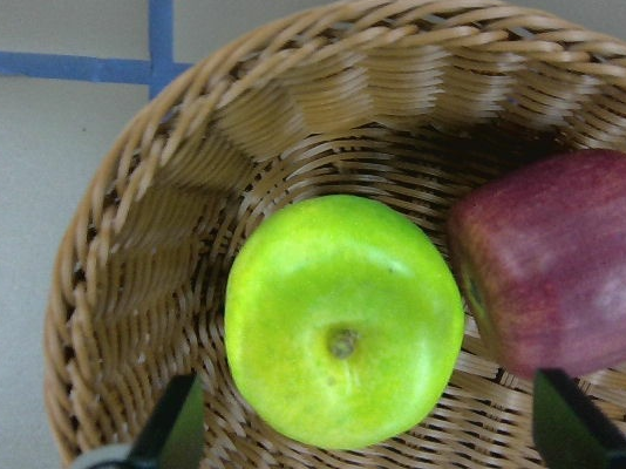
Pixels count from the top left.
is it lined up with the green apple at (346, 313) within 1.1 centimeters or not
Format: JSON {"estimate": false}
